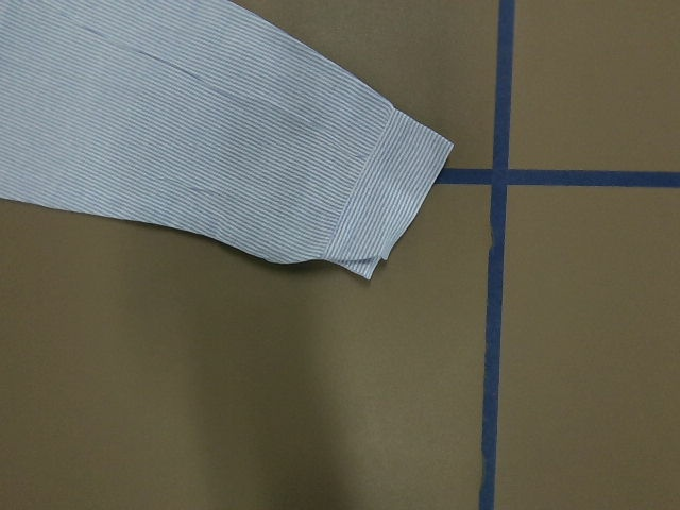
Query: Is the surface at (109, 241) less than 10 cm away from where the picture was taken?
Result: no
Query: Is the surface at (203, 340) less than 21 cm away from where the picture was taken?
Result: no
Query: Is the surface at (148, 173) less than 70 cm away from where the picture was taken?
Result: yes
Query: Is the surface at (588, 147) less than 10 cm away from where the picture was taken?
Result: no
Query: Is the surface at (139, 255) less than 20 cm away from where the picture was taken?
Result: no
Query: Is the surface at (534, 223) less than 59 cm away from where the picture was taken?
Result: yes
